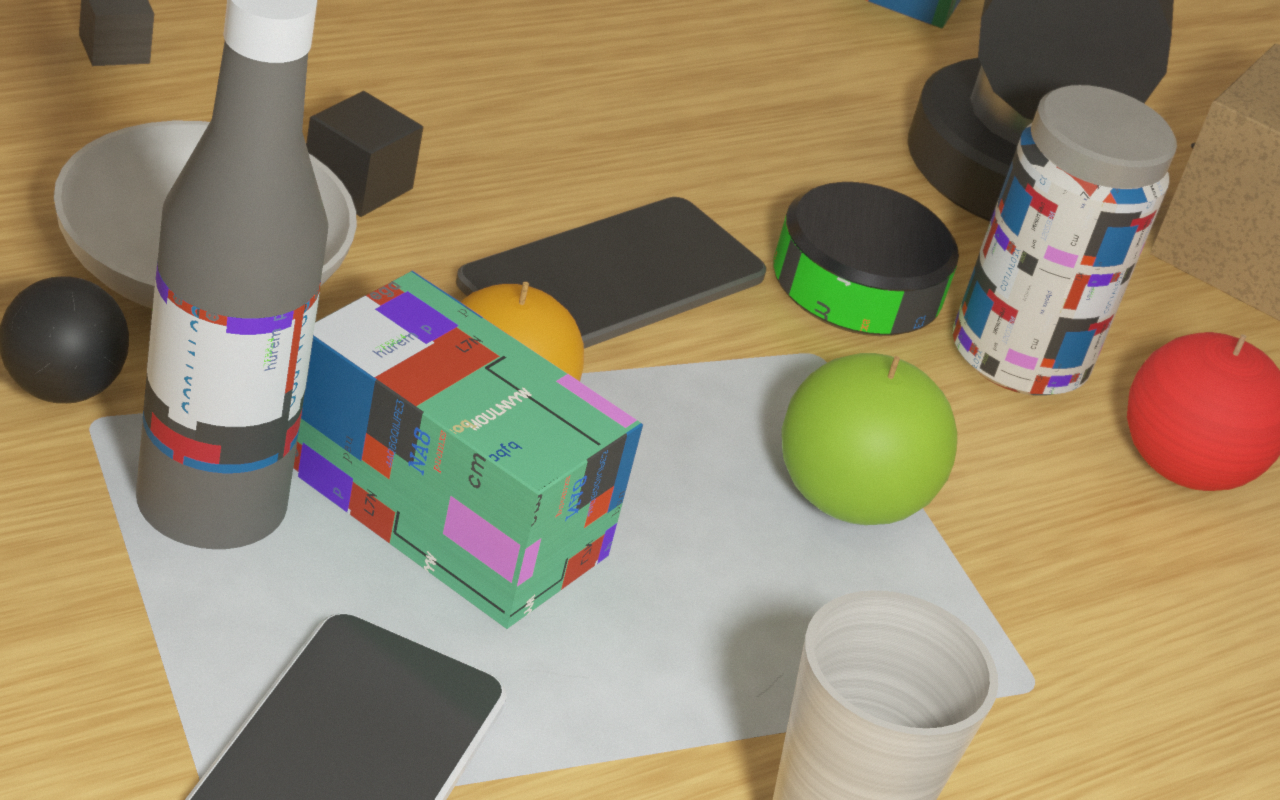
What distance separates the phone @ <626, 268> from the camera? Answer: About 111.8 cm
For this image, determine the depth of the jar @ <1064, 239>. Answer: About 105.8 cm
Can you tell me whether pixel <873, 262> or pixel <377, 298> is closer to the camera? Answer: Pixel <377, 298>
